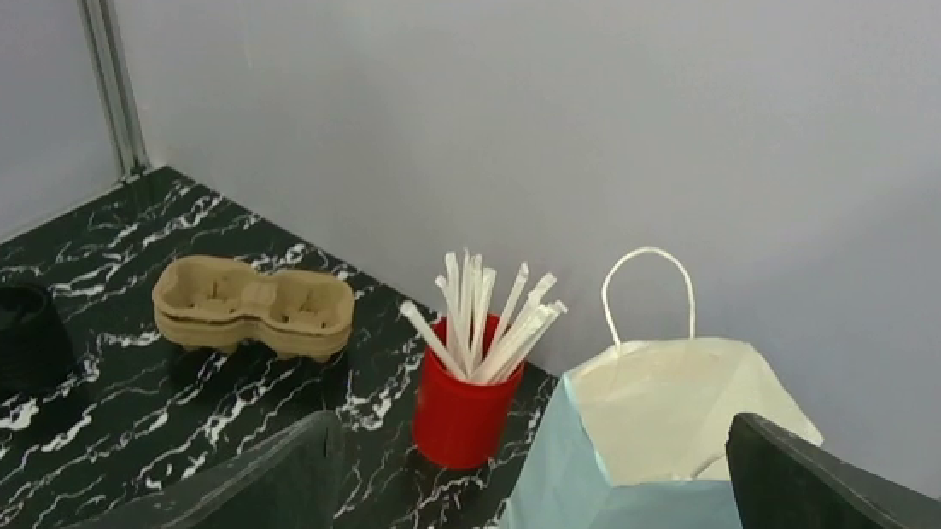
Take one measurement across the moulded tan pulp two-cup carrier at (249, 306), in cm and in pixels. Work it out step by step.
True span ≈ 21.6 cm
Edge pixels: (152, 298), (351, 316)
Span in pixels = √((351 - 152)² + (316 - 298)²) = 200 px
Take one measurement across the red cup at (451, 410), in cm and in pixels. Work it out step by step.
True span ≈ 9.9 cm
Edge pixels: (417, 404), (506, 420)
Span in pixels = √((506 - 417)² + (420 - 404)²) = 90 px
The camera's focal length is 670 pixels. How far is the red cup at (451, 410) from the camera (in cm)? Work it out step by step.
Depth = focal length · true span / span in pixels = 670 · 9.9 / 90 = 73.7 cm
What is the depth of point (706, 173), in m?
0.649
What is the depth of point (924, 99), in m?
0.535
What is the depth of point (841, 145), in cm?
58.1
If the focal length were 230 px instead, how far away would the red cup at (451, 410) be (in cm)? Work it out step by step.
Depth = focal length · true span / span in pixels = 230 · 9.9 / 90 = 25.3 cm
